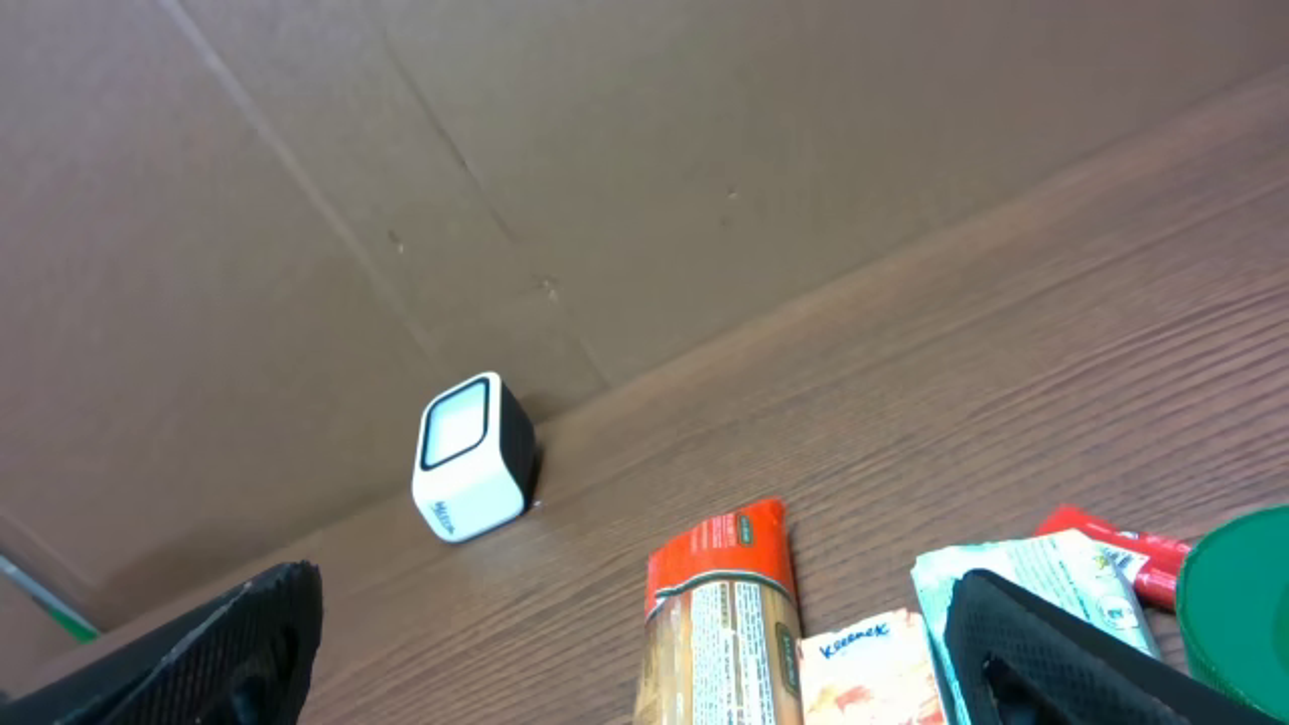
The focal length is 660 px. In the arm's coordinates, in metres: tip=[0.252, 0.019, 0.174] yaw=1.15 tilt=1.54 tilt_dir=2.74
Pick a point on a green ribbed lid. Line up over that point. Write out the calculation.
Green ribbed lid: pixel (1233, 583)
Spot straight below the gripper: below the image
Gap right in the image ≈ 0.101 m
Gap up in the image ≈ 0.045 m
Image right, in the arm's axes = (cos(yaw), sin(yaw)) = (cos(1.15), sin(1.15)) = (0.408, 0.913)
Image up, in the arm's axes = (-sin(yaw), cos(yaw)) = (-0.913, 0.408)
Move = gap right · image right + gap up · image up = 0.101 · (0.408, 0.913) + 0.045 · (-0.913, 0.408) = (0.000, 0.111) m
New position = tip + move = (0.252, 0.019) + (0.000, 0.111) = (0.252, 0.130) m
Length of the move = √(0.000² + 0.111²) = 0.111 m
Lined up before the move (within 0.02 m)? 0.111 ≥ 0.02, so no
